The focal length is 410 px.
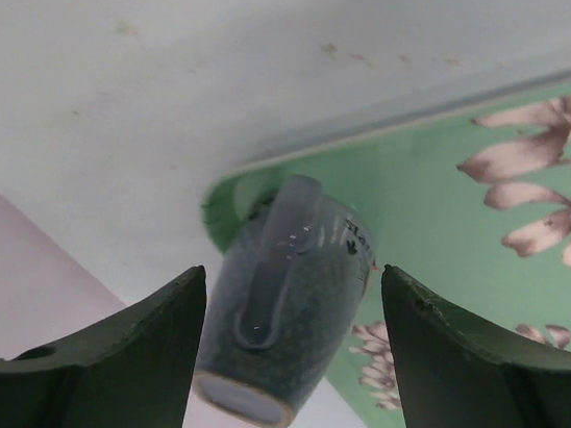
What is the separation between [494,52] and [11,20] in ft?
0.637

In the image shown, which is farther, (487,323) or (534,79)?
(534,79)

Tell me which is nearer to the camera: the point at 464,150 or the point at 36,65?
the point at 464,150

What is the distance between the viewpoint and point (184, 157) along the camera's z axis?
8.08 inches

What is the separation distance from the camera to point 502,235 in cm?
16.8

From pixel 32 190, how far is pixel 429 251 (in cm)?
25.6

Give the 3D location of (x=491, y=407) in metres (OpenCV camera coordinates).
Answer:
(0.032, 0.031, 0.062)

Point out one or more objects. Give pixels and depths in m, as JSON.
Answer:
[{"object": "green floral tray", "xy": [483, 209], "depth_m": 0.163}, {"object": "grey-blue mug", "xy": [286, 313], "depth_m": 0.148}]

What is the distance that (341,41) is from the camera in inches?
5.44

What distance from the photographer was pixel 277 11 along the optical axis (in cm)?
13.9

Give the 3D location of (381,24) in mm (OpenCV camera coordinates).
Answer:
(31, -61, 130)

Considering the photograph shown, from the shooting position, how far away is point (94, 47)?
6.92 inches

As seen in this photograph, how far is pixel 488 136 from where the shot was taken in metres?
0.141

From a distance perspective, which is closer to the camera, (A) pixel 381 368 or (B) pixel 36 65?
(B) pixel 36 65

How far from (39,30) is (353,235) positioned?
16.3cm

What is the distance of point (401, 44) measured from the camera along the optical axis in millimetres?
132

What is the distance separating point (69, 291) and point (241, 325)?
0.814 ft

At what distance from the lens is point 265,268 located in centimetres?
14.6
